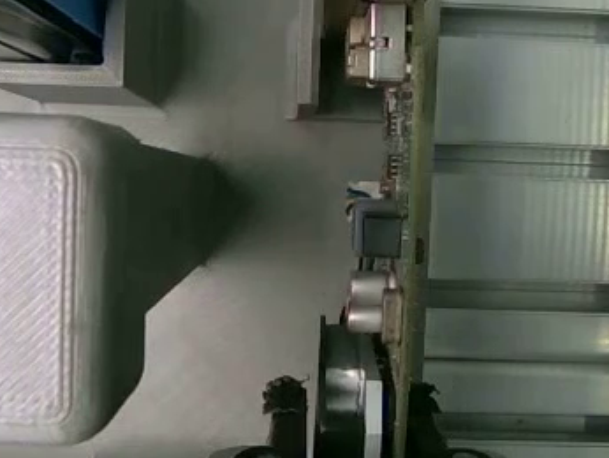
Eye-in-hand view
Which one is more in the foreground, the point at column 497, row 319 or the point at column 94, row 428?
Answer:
The point at column 94, row 428.
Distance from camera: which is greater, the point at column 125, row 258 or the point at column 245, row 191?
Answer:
The point at column 245, row 191.
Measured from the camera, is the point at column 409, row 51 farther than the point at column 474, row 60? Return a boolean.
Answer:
False
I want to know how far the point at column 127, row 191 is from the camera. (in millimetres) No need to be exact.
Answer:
64 mm.
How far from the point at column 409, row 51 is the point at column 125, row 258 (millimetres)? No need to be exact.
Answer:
76 mm.
